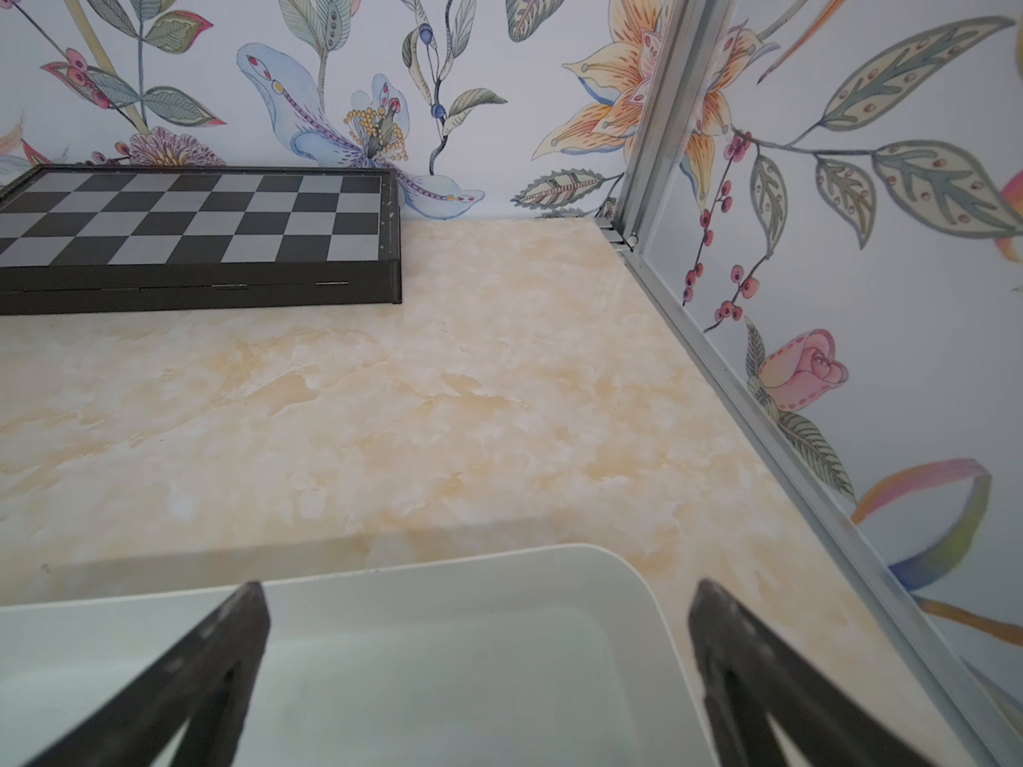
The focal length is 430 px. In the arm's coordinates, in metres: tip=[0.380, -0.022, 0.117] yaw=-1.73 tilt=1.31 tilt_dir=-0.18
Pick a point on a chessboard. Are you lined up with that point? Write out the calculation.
Chessboard: at (183, 235)
Going straight down, the gripper lands at: (462, 726)
Gap right in the picture ≈ -0.221 m
Gap up in the picture ≈ 0.261 m
Picture right, in the arm's axes = (cos(yaw), sin(yaw)) = (cos(-1.73), sin(-1.73)) = (-0.159, -0.987)
Picture up, in the arm's axes = (-sin(yaw), cos(yaw)) = (0.987, -0.159)
Move = gap right · picture right + gap up · picture up = -0.221 · (-0.159, -0.987) + 0.261 · (0.987, -0.159) = (0.293, 0.177) m
Goal = tip + move = (0.380, -0.022) + (0.293, 0.177) = (0.673, 0.155) m
Distance to move = √(0.293² + 0.177²) = 0.342 m
Lined up (within 0.02 m)? 0.342 ≥ 0.02, so no
